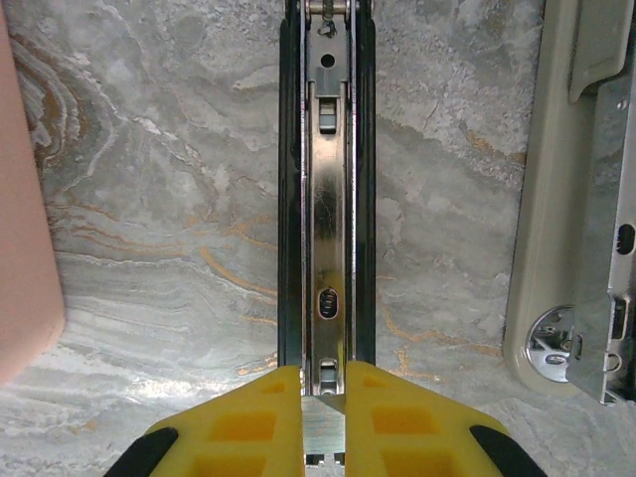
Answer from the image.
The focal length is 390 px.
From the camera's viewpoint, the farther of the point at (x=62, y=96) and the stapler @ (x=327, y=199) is the point at (x=62, y=96).
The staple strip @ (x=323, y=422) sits 11 centimetres from the camera.
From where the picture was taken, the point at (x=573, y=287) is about 13 centimetres away.
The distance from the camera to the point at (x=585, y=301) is 12 centimetres.
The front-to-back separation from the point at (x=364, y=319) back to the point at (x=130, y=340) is 4 centimetres.
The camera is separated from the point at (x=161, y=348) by 15 centimetres.
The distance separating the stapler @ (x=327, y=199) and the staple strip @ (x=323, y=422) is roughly 6 centimetres.
